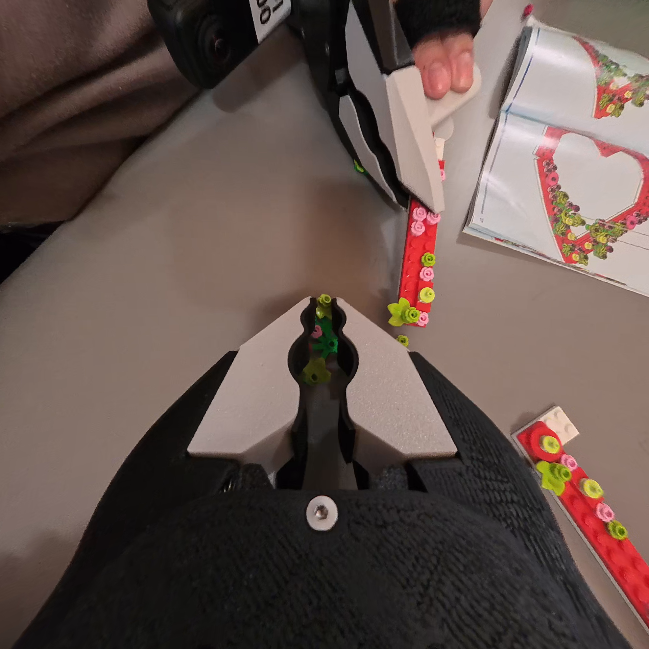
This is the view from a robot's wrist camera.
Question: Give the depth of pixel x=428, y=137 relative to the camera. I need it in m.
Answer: around 0.13 metres

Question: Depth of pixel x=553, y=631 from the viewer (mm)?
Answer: around 38 millimetres

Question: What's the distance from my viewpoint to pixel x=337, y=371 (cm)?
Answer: around 16 centimetres

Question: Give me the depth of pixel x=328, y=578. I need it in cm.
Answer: around 4 centimetres

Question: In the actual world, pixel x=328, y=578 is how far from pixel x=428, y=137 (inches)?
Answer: around 6 inches

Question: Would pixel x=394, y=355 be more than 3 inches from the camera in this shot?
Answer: yes

